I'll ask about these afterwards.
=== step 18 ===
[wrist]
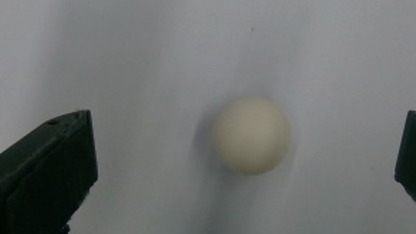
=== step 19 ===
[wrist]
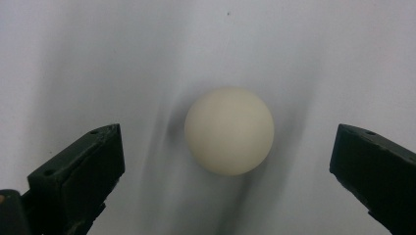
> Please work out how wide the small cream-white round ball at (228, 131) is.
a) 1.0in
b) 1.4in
b
